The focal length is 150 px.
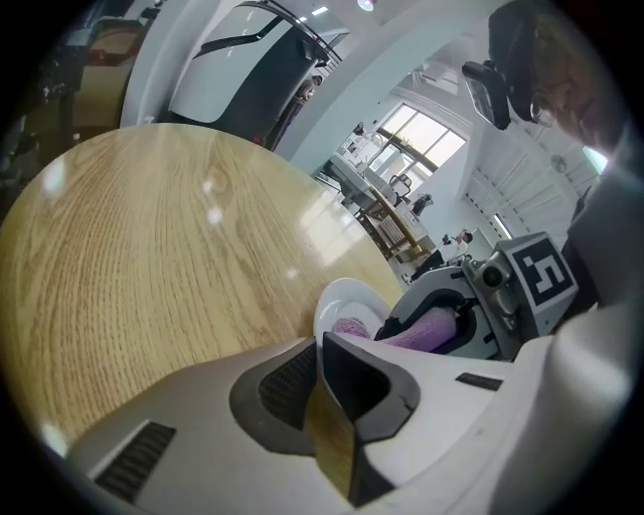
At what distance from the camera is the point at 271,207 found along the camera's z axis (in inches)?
7.60

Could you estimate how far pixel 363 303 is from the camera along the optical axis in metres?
0.174

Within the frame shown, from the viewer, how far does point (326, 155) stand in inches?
29.27

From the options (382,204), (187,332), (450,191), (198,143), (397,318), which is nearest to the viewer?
(187,332)

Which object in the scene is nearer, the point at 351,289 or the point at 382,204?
the point at 351,289

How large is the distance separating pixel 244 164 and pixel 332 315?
26.6cm

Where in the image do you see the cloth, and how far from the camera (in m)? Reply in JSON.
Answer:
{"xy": [422, 330], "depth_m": 0.106}

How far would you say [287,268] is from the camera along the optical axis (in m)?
0.150

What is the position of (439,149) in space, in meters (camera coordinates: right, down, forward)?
(4.254, -3.973, 4.030)

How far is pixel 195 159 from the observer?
0.146m

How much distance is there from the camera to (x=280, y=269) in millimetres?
142

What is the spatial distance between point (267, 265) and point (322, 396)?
0.126m

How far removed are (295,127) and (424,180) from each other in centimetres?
583.0

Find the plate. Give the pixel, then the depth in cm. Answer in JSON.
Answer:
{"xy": [342, 300], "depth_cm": 16.0}

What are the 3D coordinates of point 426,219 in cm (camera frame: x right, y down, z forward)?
(343.6, -127.5, 440.8)

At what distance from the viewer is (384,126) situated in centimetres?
499.5

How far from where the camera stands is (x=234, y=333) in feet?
0.277

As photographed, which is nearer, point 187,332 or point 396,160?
point 187,332

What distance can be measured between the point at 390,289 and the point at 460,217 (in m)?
5.671
